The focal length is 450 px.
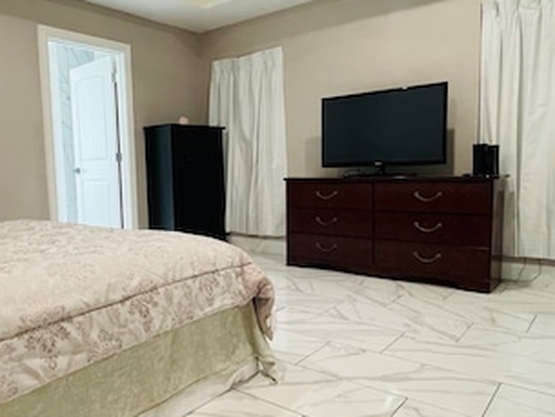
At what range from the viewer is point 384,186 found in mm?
3593

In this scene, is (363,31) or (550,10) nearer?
(550,10)

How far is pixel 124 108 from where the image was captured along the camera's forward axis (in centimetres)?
407

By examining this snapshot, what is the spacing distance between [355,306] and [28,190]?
254cm

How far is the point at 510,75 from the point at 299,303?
217cm

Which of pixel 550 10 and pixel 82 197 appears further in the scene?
pixel 82 197

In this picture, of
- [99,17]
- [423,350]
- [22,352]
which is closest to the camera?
[22,352]

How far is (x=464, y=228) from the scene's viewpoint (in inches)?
133

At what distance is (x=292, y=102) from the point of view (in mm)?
4467

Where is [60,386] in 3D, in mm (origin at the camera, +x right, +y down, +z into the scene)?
(-620, 509, 1187)

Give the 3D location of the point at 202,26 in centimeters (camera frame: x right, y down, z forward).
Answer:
(-82, -190, 467)

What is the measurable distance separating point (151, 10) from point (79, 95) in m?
1.14

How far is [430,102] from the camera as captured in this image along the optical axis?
3.64m

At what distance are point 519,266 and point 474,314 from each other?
0.95 m

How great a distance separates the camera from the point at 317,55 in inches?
170

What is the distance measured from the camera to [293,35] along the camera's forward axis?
4.42 metres

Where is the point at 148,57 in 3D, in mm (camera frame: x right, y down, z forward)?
(-1293, -1488, 4288)

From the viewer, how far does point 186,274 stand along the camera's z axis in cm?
160

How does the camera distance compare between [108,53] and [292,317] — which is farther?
[108,53]

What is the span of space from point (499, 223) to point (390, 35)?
66.4 inches

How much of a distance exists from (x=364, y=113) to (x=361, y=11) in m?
0.93

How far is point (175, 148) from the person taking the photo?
4146 mm

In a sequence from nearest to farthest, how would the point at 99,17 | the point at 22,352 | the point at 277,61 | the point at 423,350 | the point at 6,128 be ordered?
the point at 22,352 → the point at 423,350 → the point at 6,128 → the point at 99,17 → the point at 277,61
